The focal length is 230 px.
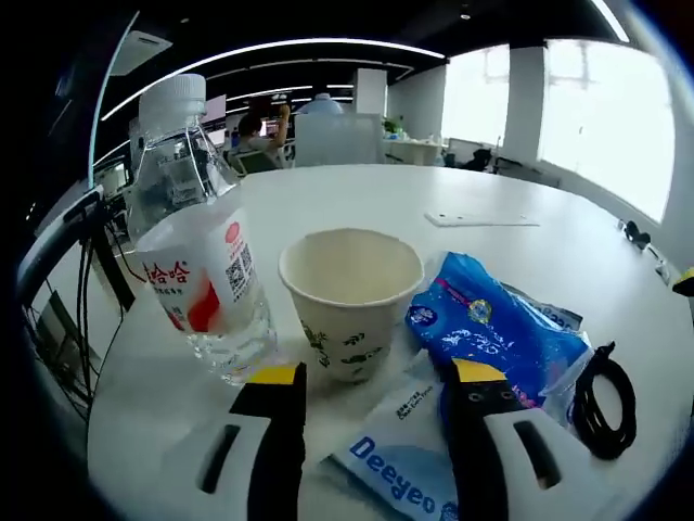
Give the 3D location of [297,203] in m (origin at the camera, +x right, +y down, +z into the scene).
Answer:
(-0.138, -0.125, 0.426)

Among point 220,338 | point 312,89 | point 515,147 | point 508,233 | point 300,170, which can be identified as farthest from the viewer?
point 312,89

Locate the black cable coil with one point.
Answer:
(602,401)

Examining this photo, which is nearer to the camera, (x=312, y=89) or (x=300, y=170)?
(x=300, y=170)

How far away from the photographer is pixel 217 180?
7.8 centimetres

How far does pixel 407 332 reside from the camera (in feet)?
0.572

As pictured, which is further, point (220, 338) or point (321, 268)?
point (321, 268)

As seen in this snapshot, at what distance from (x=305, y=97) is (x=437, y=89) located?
3.300 m

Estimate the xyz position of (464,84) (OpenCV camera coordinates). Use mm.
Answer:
(1691, -3179, 2782)

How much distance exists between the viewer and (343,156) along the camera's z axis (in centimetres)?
102.4

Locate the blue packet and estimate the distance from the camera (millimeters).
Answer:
(493, 335), 133 millimeters

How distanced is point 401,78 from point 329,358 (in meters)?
6.864

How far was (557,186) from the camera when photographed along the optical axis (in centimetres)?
174.0

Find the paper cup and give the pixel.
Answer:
[352,299]

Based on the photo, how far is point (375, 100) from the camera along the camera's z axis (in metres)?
4.510

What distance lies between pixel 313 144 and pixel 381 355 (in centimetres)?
108.2

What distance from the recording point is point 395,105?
5.270m

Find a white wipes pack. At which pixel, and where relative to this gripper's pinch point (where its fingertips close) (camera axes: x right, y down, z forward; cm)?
[401,461], offset (2.0, 5.0, -3.9)

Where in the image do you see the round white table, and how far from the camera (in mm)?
(488, 195), 558 mm

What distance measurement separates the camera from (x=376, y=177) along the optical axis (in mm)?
631

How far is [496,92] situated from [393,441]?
3895mm

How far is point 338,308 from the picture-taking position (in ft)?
0.290

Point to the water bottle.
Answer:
(195,233)
